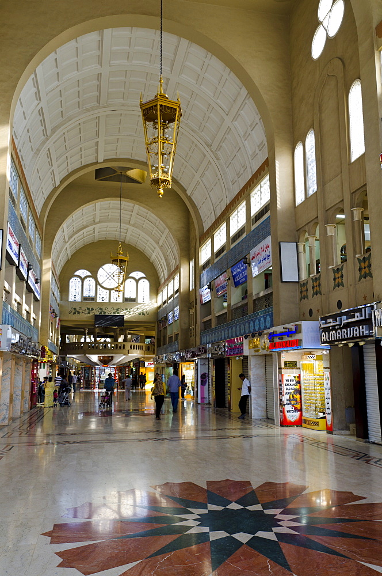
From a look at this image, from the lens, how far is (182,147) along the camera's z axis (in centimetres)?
2059

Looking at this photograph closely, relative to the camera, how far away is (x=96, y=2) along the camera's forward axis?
12961 millimetres

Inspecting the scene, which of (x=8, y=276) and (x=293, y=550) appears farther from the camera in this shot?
(x=8, y=276)

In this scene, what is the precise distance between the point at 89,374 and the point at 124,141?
38252 mm

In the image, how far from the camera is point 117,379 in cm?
4712

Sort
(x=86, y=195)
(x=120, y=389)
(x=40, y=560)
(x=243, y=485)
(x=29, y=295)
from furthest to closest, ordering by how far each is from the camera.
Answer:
(x=120, y=389)
(x=86, y=195)
(x=29, y=295)
(x=243, y=485)
(x=40, y=560)

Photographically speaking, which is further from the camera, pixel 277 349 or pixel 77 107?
pixel 77 107

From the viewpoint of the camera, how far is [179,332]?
1010 inches

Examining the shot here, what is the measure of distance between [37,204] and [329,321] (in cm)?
1521

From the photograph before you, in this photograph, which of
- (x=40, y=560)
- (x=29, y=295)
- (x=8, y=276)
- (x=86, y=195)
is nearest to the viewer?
(x=40, y=560)

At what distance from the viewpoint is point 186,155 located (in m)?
20.8

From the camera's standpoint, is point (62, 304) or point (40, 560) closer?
point (40, 560)

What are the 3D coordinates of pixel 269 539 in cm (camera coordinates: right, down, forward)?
(66, 212, 381)

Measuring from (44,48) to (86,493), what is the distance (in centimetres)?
1186

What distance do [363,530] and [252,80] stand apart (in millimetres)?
12768

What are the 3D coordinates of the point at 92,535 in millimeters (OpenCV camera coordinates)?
(-865, 2165, 3963)

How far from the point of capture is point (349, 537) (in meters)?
3.83

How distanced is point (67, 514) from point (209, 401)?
16.9 m

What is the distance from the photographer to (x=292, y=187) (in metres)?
13.4

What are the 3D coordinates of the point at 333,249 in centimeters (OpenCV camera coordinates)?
(350, -94, 1106)

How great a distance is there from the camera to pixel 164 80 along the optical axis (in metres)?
16.7

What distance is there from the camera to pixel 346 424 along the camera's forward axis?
10.4 m

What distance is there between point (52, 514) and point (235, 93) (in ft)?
47.0
